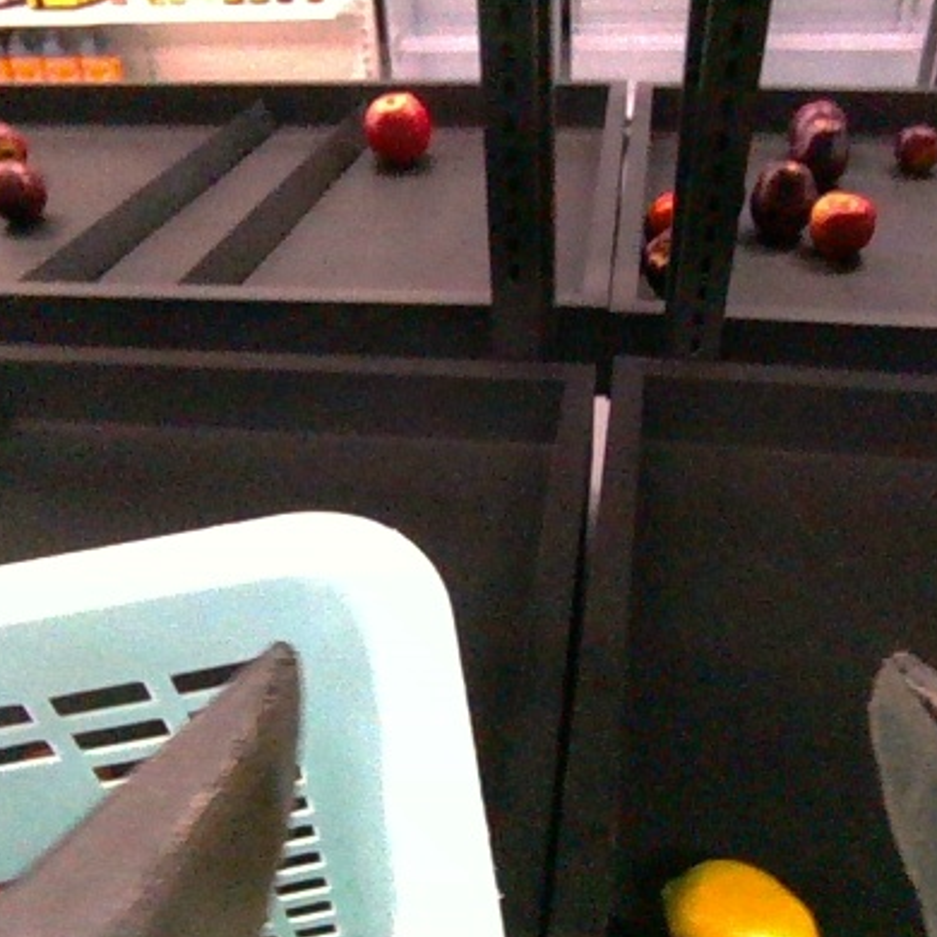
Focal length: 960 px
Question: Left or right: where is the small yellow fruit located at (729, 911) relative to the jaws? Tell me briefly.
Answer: Right.

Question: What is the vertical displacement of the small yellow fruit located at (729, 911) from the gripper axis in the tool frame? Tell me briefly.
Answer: Move 0.361 m down.

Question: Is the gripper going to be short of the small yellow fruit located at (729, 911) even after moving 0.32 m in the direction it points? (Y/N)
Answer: N

